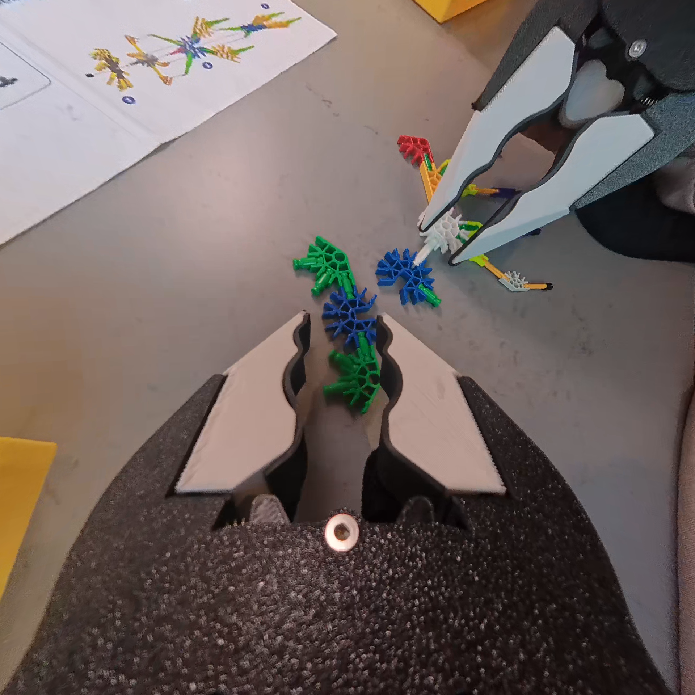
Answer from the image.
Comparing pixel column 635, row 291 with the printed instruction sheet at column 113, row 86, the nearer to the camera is the printed instruction sheet at column 113, row 86.
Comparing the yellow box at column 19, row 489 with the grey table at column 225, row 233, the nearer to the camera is the yellow box.
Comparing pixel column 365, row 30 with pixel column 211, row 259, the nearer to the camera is pixel column 211, row 259.
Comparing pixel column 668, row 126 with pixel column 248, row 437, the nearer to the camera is pixel column 248, row 437.
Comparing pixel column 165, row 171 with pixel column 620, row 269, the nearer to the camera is pixel column 165, row 171.
